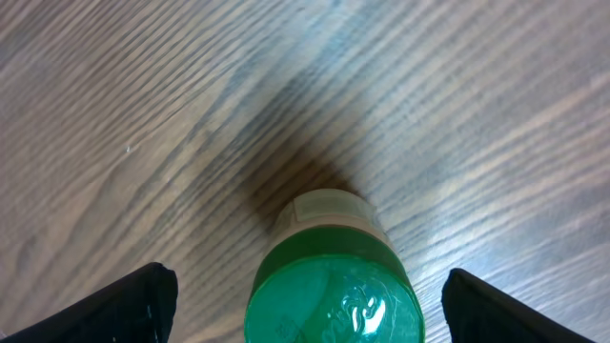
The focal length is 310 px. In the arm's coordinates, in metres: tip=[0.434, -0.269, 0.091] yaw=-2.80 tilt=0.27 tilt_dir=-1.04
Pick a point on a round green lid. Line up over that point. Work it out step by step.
Round green lid: at (334, 299)
Where the gripper would land: (306, 257)
Error right in the picture ≈ 0.010 m
Error up in the picture ≈ -0.013 m
Picture right, in the arm's axes = (cos(yaw), sin(yaw)) = (cos(-2.80), sin(-2.80)) = (-0.942, -0.335)
Picture up, in the arm's axes = (-sin(yaw), cos(yaw)) = (0.335, -0.942)
Move = error right · picture right + error up · picture up = 0.010 · (-0.942, -0.335) + (-0.013) · (0.335, -0.942) = (-0.014, 0.009) m
Target = tip + move = (0.434, -0.269) + (-0.014, 0.009) = (0.420, -0.260) m
Length of the move = √((-0.014)² + 0.009²) = 0.017 m
Lined up already (within 0.02 m)? 0.017 < 0.02, so yes
